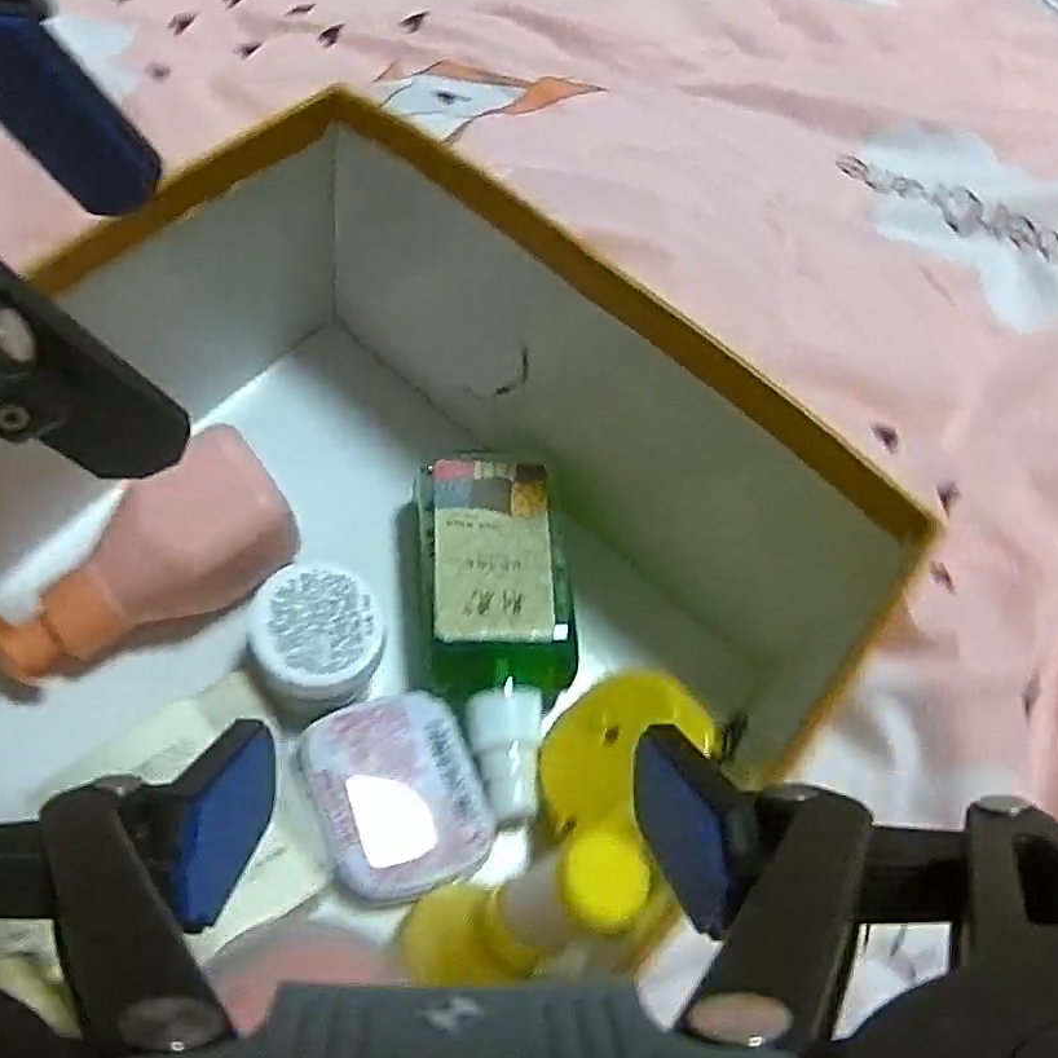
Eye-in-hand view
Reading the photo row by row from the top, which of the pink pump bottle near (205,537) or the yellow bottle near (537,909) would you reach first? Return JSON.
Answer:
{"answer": "the pink pump bottle"}
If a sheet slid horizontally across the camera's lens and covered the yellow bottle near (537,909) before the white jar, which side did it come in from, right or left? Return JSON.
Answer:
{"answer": "right"}
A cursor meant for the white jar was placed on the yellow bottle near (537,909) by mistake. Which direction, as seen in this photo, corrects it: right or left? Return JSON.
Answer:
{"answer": "left"}
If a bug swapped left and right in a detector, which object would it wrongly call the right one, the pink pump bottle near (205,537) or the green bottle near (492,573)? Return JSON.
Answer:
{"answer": "the pink pump bottle"}
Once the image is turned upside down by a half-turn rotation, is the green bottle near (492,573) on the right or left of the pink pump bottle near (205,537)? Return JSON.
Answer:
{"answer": "left"}
